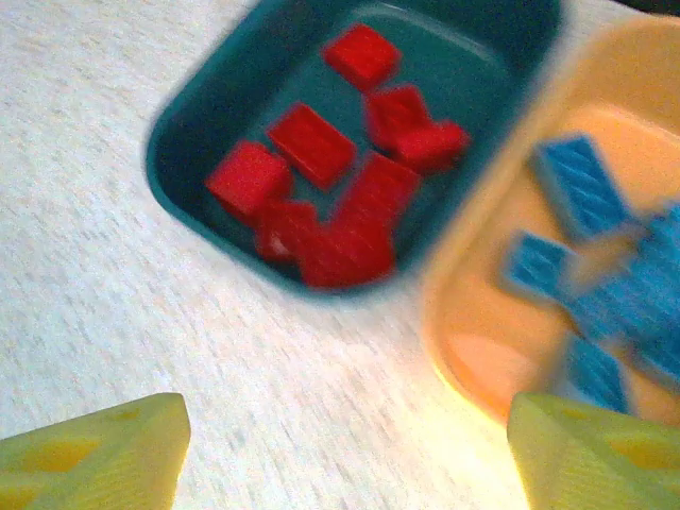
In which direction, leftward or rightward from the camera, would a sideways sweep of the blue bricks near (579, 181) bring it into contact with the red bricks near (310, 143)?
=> leftward
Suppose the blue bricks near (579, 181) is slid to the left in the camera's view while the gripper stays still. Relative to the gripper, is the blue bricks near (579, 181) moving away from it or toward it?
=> toward it
